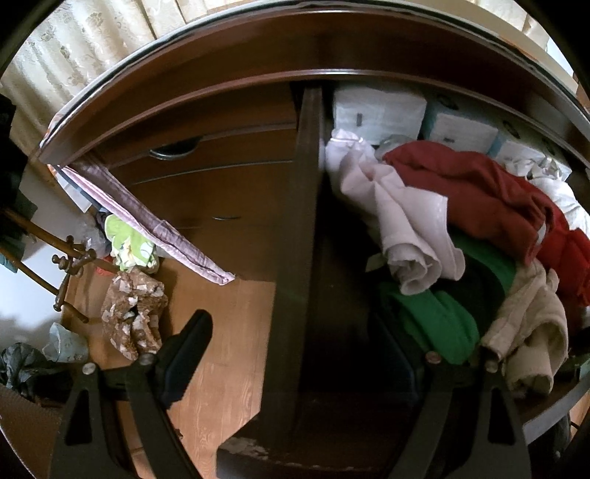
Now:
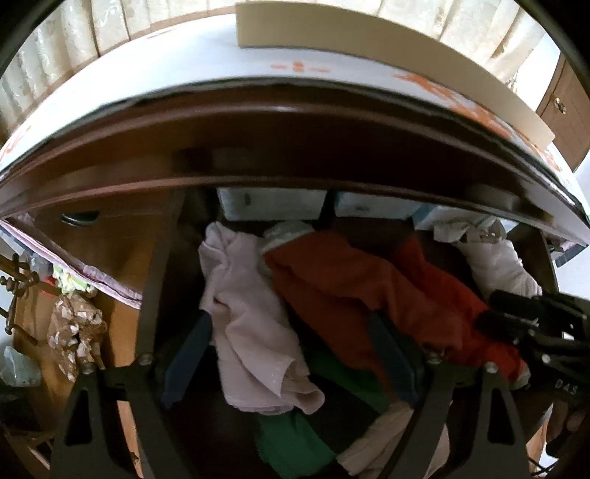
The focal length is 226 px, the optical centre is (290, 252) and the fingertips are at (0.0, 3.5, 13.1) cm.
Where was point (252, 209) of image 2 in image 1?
[363, 130]
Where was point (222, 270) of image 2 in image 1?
[359, 153]
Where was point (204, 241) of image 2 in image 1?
[333, 139]
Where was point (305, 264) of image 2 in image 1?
[424, 152]
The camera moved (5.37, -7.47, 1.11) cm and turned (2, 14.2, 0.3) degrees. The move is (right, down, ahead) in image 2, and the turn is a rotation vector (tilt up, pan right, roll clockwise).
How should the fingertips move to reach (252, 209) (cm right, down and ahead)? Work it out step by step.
Same point in image 1: (363, 130)
Lens distortion: too large to triangulate
Estimated depth ≈ 19.4 cm
Right of the camera = (x − centre x) × depth / focal length = (252 − 290) × 19.4 / 226 = -3.3 cm
Down from the camera = (y − centre y) × depth / focal length = (209 − 252) × 19.4 / 226 = -3.7 cm
From the fingertips = (right, down, depth) − fingertips = (-3.3, -3.7, 19.4) − (0.0, 3.5, 13.1) = (-3.3, -7.2, 6.3) cm
Would closing now pinch that exact spot? no
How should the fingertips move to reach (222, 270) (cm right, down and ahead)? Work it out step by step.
Same point in image 1: (359, 153)
Lens distortion: too large to triangulate
Estimated depth ≈ 14.5 cm
Right of the camera = (x − centre x) × depth / focal length = (222 − 290) × 14.5 / 226 = -4.4 cm
Down from the camera = (y − centre y) × depth / focal length = (270 − 252) × 14.5 / 226 = 1.2 cm
From the fingertips = (right, down, depth) − fingertips = (-4.4, 1.2, 14.5) − (0.0, 3.5, 13.1) = (-4.4, -2.3, 1.4) cm
Would closing now pinch that exact spot? no
